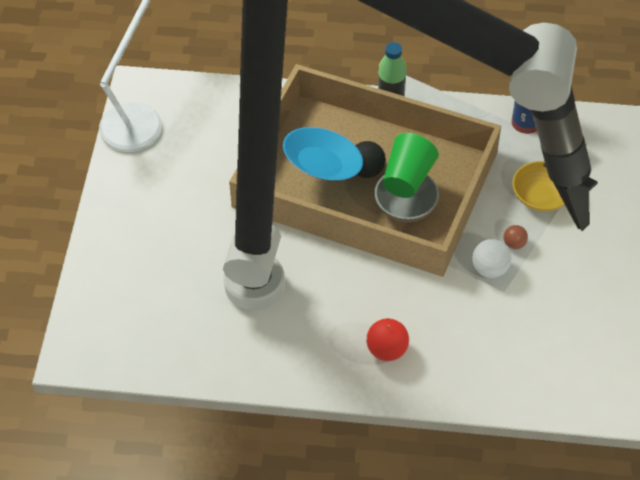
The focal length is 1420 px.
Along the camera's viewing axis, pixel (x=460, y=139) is 2.61m out.
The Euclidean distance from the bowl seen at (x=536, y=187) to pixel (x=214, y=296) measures 0.61m.
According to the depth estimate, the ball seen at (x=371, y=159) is 2.52m from the camera.
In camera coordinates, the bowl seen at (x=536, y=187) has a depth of 2.55m.
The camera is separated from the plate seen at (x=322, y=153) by 2.53m.
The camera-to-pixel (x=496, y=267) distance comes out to 2.40m.
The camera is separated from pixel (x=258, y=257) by 2.31m.
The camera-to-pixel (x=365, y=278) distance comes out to 2.44m.
